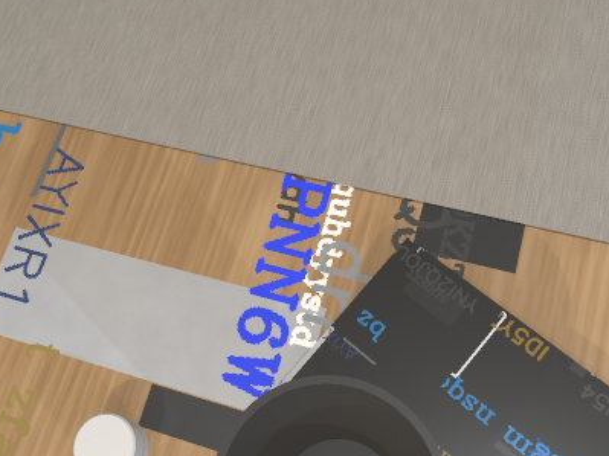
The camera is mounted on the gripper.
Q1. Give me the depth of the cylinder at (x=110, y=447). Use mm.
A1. 326 millimeters

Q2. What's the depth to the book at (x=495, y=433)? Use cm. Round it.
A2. 32 centimeters

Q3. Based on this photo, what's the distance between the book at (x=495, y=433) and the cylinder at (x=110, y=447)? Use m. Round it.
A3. 0.17 meters

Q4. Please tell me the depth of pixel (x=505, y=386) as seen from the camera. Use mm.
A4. 328 millimeters

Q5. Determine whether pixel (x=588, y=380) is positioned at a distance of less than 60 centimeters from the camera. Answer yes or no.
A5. yes

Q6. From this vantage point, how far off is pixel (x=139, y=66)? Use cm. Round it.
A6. 147 centimeters

